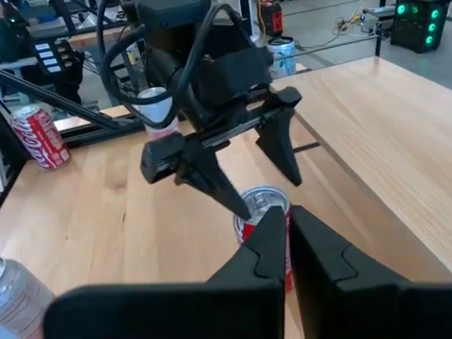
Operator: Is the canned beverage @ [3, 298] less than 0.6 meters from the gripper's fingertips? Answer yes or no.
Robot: yes
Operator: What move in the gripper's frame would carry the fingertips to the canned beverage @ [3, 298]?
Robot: left: 0.233 meters; down: 0.147 meters; forward: 0.115 meters
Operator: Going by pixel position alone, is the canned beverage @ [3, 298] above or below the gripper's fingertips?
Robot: below
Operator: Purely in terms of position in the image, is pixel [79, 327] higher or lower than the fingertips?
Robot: lower
